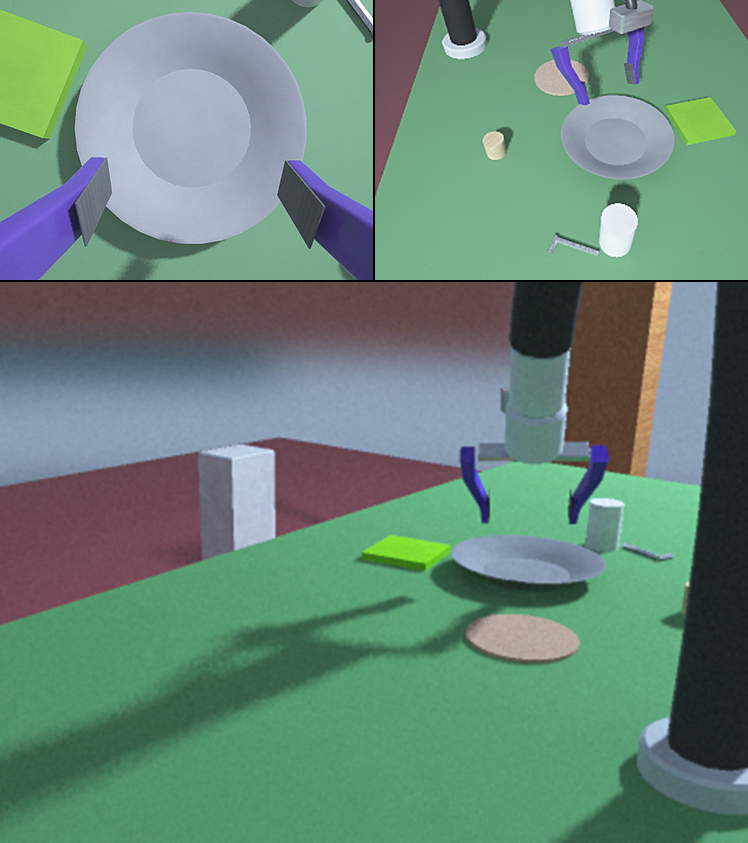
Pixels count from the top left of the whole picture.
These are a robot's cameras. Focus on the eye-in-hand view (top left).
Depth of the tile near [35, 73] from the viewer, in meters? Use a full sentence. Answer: From the viewpoint of this photo, the tile near [35, 73] is 0.172 m away.
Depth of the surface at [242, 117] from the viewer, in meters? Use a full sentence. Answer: From the viewpoint of this photo, the surface at [242, 117] is 0.187 m away.
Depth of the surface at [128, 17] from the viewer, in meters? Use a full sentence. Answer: From the viewpoint of this photo, the surface at [128, 17] is 0.189 m away.
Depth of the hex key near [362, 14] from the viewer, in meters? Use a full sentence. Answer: From the viewpoint of this photo, the hex key near [362, 14] is 0.201 m away.
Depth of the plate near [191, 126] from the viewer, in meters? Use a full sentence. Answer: From the viewpoint of this photo, the plate near [191, 126] is 0.184 m away.
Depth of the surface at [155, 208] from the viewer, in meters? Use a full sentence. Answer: From the viewpoint of this photo, the surface at [155, 208] is 0.168 m away.
